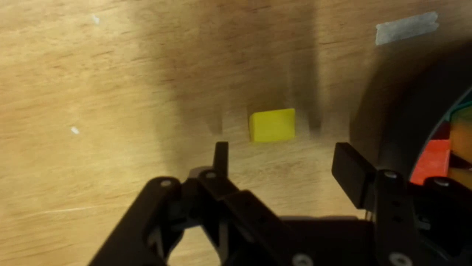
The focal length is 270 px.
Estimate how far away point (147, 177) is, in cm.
20.0
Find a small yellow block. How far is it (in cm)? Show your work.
Position in the image: (271, 123)
Edge pixels: (271, 110), (274, 141)
Apparent size = √((274 - 271)² + (141 - 110)²) = 31 px
Physical size ≈ 1.9 cm
Distance = focal length × physical size / apparent size = 270 × 1.9 / 31 = 16.5 cm
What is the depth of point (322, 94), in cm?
18.7
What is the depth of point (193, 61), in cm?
16.8
